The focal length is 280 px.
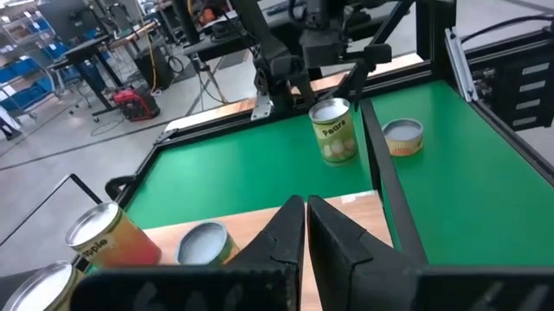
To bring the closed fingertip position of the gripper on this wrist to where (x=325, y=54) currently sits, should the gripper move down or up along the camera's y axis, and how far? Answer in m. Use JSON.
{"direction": "up", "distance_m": 0.159}

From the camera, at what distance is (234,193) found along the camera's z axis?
528 mm

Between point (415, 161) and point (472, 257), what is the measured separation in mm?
171

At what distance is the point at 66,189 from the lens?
2.810 metres

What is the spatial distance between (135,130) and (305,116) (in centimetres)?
331.9

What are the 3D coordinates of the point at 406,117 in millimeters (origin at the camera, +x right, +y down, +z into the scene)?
(246, -80, 542)

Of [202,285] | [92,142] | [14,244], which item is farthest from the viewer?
[92,142]

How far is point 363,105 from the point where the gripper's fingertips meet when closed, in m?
0.201

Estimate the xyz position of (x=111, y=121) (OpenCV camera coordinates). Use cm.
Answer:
(-241.3, -52.8, 399.3)

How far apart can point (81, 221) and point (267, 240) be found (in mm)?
391

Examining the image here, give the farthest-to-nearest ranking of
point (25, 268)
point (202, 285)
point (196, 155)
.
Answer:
point (25, 268)
point (196, 155)
point (202, 285)

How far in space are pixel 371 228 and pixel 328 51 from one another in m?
0.234

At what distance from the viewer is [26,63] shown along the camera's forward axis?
4.777 metres

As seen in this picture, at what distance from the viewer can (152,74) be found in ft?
14.017

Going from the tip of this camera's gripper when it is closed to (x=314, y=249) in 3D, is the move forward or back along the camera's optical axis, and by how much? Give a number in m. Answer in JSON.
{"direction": "back", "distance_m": 0.023}

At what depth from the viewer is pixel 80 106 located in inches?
195.49

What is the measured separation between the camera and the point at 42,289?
280mm

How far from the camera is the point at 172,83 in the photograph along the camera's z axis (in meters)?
4.531

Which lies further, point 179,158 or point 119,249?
point 179,158

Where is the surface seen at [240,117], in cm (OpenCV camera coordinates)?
(-10.4, -10.7, 74.6)

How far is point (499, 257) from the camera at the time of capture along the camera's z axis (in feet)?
0.968

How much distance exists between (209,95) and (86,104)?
112.27 inches

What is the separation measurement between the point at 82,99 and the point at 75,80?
0.343 meters

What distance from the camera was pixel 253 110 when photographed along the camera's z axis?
752 mm

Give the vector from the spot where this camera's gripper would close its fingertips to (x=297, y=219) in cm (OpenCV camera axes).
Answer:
(-0.5, -0.1, -2.8)

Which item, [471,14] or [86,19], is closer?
[471,14]

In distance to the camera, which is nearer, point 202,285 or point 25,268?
point 202,285
